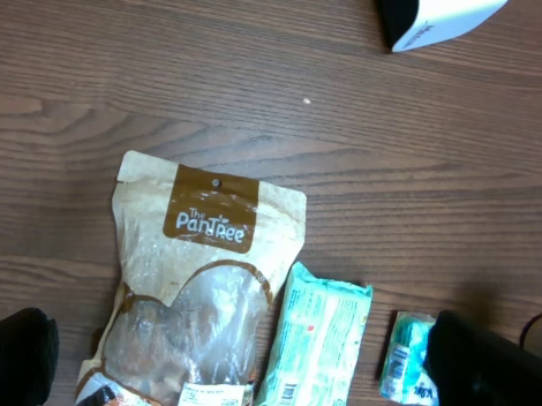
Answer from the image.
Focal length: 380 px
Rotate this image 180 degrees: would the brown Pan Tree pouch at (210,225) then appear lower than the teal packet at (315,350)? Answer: Yes
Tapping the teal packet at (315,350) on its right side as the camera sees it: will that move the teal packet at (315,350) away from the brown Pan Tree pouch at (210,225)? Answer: No
